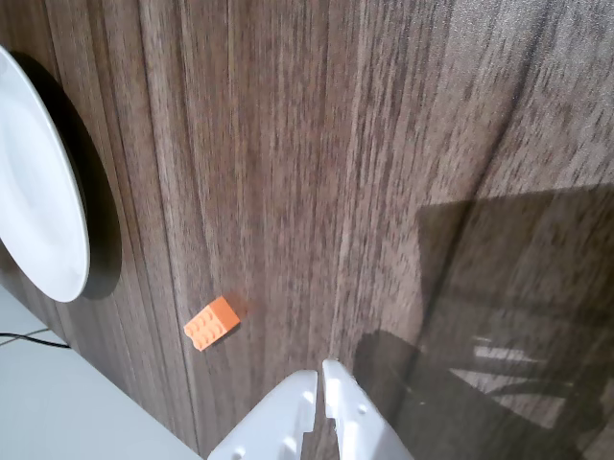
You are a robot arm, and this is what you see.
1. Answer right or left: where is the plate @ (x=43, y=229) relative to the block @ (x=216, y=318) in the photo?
left
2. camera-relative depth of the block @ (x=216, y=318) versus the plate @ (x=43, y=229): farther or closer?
closer
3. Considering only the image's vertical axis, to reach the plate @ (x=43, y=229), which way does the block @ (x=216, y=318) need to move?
up
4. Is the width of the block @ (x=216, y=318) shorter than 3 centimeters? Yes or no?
yes
